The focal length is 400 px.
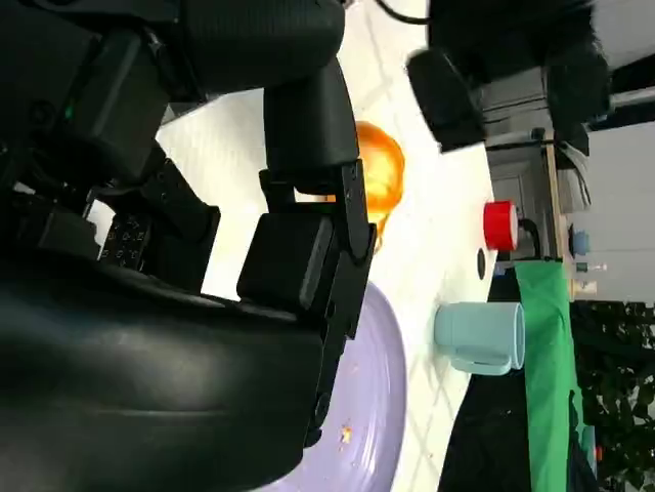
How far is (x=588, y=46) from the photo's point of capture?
17.1 cm

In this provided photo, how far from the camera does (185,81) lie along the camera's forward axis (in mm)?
78

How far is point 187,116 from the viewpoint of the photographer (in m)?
0.215

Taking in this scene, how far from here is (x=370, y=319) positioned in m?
0.349

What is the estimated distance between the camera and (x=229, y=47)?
0.236ft

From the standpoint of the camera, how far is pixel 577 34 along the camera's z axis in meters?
0.174

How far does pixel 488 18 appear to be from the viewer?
183 mm

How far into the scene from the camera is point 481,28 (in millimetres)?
185

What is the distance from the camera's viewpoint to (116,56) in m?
0.065
